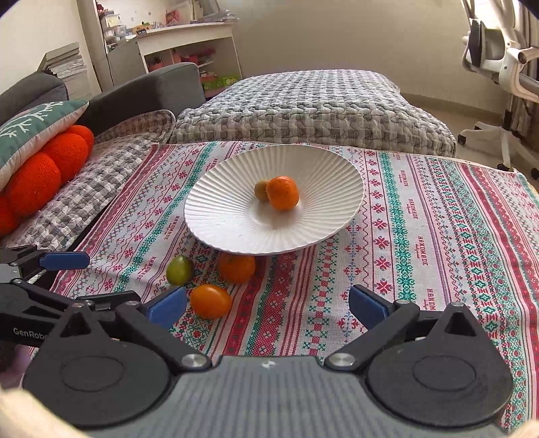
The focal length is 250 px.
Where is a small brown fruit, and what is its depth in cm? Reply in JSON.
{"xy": [261, 193], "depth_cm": 31.9}
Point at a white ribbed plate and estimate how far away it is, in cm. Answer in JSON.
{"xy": [223, 213], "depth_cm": 30.2}
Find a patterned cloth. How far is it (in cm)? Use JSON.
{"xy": [358, 108], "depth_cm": 40.7}
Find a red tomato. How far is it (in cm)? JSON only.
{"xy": [210, 302], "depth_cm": 20.9}
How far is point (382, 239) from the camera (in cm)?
25.3
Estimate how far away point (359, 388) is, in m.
0.045
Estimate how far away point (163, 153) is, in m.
0.472
